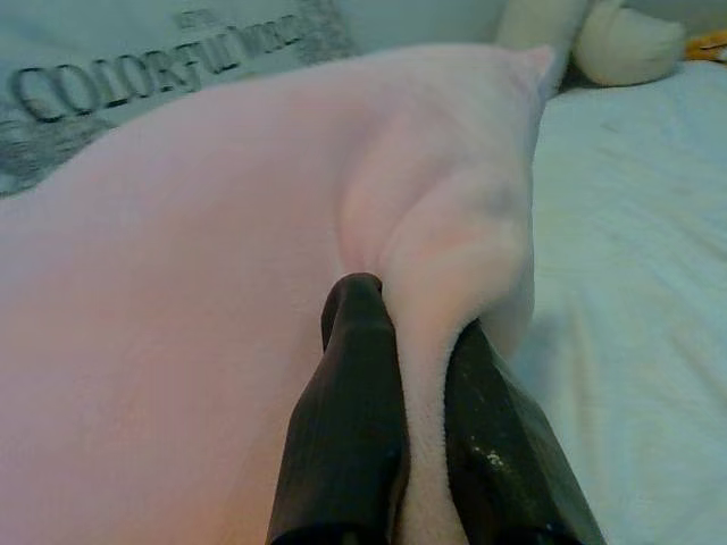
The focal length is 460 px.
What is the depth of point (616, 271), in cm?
44.4
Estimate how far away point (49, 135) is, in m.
0.481
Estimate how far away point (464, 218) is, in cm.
10.3
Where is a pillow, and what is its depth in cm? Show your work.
Location: (625, 45)
Endpoints: (582, 30), (673, 68)
Apparent size = √((673 - 582)² + (68 - 30)²) = 99 px
Real size ≈ 19.0 cm
Distance from the camera = focal length × real size / apparent size = 460 × 19.0 / 99 = 88.3 cm
